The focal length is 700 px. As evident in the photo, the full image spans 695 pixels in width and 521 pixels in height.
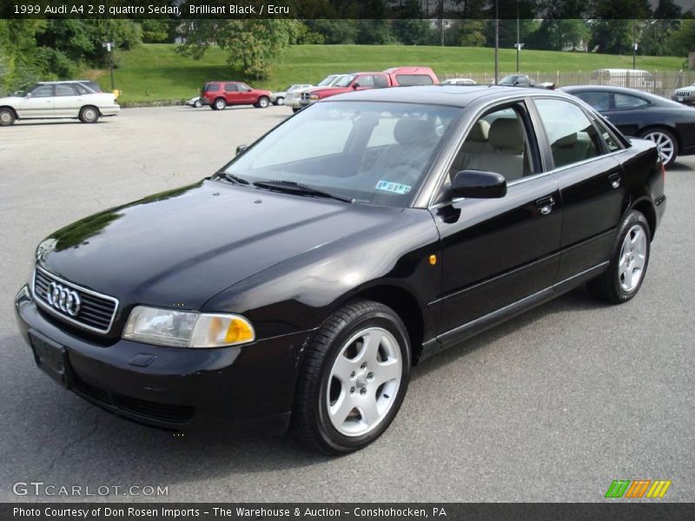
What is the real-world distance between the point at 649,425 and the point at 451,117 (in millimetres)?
1935

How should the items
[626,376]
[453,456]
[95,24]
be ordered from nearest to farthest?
[453,456] → [626,376] → [95,24]

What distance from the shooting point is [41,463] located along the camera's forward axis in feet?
10.2

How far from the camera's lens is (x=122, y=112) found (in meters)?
38.7

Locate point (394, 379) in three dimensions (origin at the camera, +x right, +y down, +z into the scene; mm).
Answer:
(229, 577, 3379)

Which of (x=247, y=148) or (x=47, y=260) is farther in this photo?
(x=247, y=148)

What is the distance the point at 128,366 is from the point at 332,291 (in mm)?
885

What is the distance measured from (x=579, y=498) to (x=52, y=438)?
7.89ft

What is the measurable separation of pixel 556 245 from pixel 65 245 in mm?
2829

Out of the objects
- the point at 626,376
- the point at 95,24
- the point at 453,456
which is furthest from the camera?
the point at 95,24

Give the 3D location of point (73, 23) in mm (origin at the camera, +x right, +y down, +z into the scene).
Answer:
(-24647, -21288, 62875)

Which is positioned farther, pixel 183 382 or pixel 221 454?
pixel 221 454

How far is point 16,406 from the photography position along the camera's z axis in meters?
3.63

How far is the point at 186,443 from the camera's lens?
10.8 feet

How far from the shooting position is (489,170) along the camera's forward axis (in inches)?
168

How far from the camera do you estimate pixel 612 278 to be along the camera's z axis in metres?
5.10

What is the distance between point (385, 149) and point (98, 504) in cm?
233

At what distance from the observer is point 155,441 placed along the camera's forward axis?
330 cm

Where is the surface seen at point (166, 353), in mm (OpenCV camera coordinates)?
(-713, 368, 2752)

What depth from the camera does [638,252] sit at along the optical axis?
5383 mm

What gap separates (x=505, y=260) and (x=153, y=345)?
2.06 meters

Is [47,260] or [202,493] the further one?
[47,260]

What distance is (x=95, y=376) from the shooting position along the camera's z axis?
2.88 m
